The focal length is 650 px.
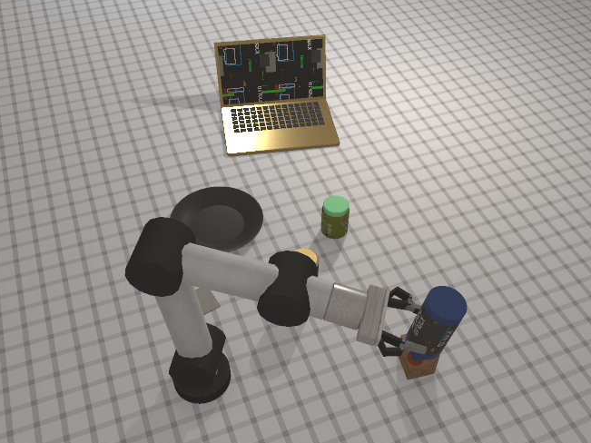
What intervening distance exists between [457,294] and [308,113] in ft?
3.303

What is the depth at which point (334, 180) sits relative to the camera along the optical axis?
1.727 metres

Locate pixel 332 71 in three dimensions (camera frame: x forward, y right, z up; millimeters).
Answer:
(2078, 120, 485)

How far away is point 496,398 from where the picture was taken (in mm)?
1288

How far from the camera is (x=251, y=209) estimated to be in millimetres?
1629

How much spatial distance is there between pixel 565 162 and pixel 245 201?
90.1 centimetres

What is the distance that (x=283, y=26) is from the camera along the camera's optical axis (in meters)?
2.261

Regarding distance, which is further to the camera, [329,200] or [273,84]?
[273,84]

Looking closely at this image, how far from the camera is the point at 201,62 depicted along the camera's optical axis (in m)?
2.104

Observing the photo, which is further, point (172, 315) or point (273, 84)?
point (273, 84)

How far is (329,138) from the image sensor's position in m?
1.827

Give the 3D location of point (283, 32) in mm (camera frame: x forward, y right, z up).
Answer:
(2237, -41, 656)

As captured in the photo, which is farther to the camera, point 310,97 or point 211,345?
point 310,97

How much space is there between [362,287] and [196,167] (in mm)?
586

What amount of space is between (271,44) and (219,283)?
100.4 cm

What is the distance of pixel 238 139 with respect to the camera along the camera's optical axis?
1.821m

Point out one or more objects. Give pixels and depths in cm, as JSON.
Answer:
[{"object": "laptop", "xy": [274, 94], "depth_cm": 192.3}, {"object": "plate", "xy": [221, 217], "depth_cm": 162.5}, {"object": "jar", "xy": [335, 217], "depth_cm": 152.4}, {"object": "bottle", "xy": [436, 322], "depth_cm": 100.3}]

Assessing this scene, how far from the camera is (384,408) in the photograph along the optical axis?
1274 mm
